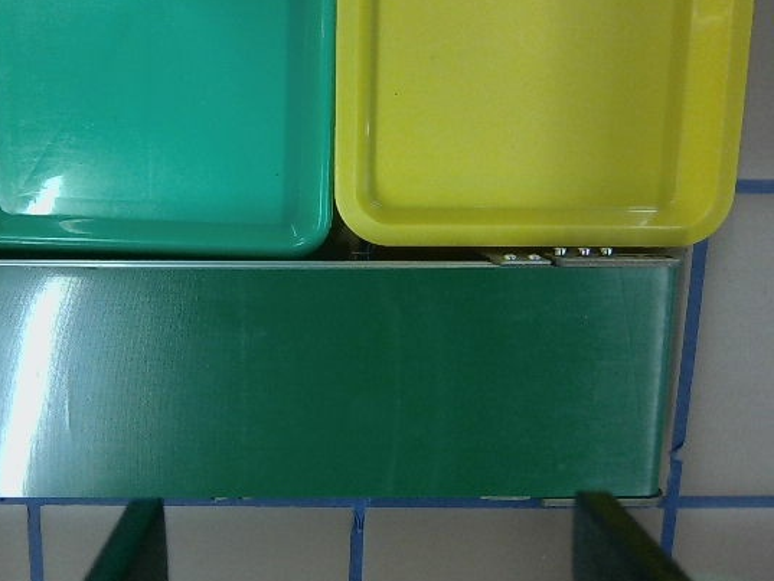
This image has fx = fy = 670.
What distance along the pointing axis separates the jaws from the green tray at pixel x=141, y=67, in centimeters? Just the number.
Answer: 30.8
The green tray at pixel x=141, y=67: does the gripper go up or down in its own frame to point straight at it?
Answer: up
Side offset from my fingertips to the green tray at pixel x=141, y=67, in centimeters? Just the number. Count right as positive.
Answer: -12.9
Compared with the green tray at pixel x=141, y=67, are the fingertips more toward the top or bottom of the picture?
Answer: bottom
